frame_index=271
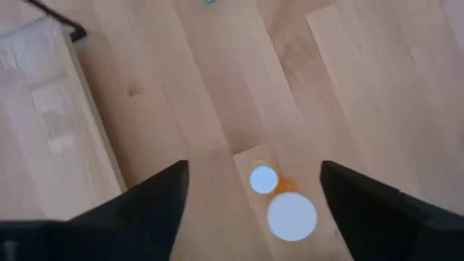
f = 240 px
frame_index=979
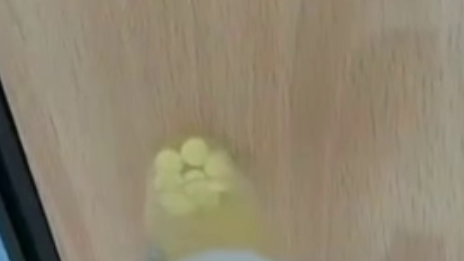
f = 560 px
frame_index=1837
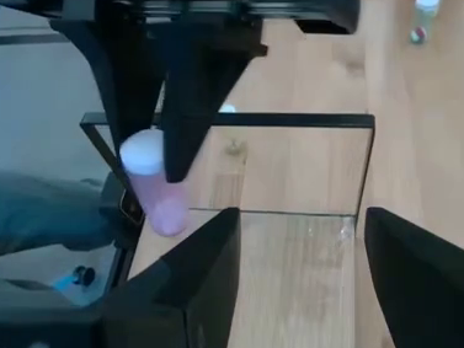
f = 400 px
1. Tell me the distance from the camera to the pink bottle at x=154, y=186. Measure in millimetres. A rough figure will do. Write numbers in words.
two hundred eight millimetres
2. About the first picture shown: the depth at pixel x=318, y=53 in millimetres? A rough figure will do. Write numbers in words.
two hundred seventy-four millimetres
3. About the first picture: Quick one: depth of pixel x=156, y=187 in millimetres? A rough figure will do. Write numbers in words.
seventy-six millimetres
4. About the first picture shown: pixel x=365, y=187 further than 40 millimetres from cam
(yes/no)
yes
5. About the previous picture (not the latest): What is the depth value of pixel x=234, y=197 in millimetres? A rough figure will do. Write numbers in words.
one hundred forty-two millimetres
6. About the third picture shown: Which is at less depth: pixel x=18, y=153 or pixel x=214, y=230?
pixel x=214, y=230
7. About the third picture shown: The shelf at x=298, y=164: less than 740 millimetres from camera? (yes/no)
yes
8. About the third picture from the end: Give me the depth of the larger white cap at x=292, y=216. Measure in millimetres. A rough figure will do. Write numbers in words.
two hundred nineteen millimetres
